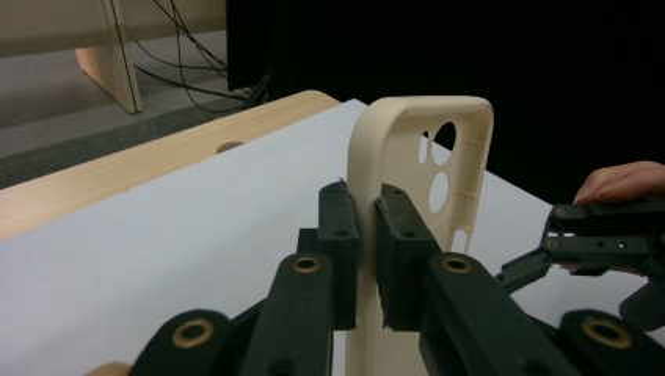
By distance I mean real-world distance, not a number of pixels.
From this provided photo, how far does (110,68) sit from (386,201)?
182.2 centimetres

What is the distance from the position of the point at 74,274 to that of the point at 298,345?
31.5 centimetres

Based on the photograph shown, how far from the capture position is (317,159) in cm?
45.7

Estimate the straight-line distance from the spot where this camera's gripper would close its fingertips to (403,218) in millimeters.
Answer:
28

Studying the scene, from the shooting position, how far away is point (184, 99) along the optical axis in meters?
1.749

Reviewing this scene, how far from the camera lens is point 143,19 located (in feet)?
4.569

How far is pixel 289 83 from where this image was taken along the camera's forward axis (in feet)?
4.809

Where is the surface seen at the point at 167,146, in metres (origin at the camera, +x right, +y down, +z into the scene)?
(-0.223, -0.056, 0.457)

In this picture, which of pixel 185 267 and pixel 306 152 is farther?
pixel 306 152

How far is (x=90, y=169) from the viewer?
1.316 feet

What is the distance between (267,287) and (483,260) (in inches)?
9.06

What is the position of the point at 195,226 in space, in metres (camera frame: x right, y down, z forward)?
(-0.137, 0.038, 0.340)

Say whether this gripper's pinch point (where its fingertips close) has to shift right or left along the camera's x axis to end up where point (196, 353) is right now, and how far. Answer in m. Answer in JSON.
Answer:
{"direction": "left", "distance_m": 0.030}

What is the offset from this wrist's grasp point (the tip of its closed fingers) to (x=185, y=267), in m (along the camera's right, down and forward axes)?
(-0.141, 0.063, 0.191)

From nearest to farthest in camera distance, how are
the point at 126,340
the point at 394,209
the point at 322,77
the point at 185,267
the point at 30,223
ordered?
the point at 394,209 → the point at 126,340 → the point at 185,267 → the point at 30,223 → the point at 322,77

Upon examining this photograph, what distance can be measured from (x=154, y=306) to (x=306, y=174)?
0.729 feet

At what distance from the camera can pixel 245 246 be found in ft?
1.088

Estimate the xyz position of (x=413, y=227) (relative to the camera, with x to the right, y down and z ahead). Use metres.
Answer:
(0.020, 0.010, 0.082)

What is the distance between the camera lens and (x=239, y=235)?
34.1 cm

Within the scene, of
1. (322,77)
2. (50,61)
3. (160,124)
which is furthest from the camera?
(50,61)

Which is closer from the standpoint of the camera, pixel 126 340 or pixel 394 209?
pixel 394 209

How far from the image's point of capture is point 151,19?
1414 mm

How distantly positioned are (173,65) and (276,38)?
37.44 inches

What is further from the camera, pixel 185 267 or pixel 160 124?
pixel 160 124

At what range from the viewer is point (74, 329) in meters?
0.250

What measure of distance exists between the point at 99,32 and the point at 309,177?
1.391 metres

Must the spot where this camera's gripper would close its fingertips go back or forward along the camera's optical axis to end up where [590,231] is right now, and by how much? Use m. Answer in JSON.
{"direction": "forward", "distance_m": 0.088}
